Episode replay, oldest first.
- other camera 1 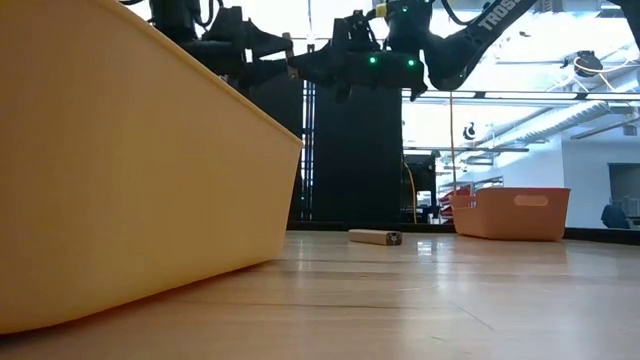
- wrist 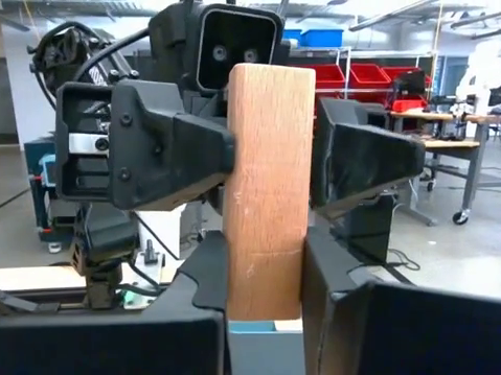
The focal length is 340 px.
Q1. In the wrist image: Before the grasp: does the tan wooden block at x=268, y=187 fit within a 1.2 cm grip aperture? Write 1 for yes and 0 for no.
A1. 0

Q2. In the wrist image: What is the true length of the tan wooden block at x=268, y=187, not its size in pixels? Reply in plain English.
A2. around 7.3 cm

